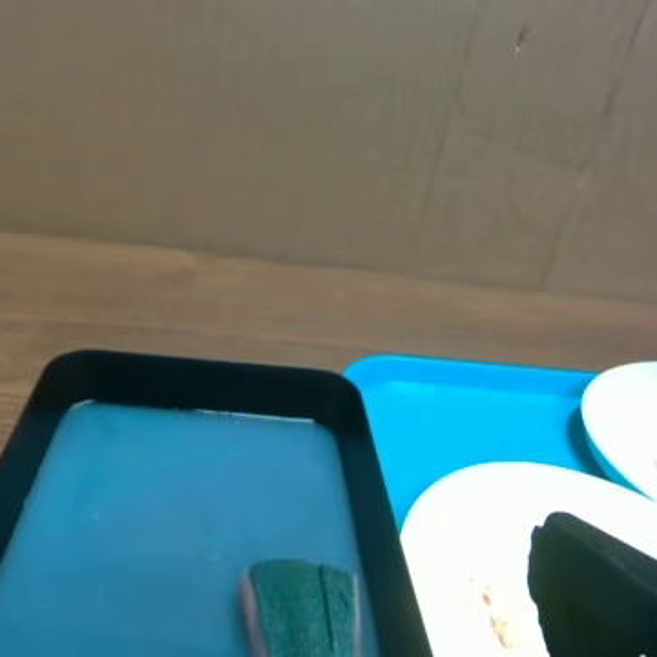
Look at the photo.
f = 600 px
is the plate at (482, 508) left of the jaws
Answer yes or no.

No

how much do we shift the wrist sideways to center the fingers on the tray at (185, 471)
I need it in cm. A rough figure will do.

Left 3 centimetres

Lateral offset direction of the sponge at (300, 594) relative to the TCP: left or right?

Right

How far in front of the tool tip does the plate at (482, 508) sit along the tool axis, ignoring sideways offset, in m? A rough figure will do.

~0.17 metres

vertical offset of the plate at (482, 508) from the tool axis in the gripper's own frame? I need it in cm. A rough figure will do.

Down 15 centimetres

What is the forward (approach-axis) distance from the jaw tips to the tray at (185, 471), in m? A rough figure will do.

~0.19 metres

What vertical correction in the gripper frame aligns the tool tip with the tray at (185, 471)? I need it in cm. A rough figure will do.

Down 15 centimetres

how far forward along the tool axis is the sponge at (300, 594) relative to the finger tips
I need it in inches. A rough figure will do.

~4 inches

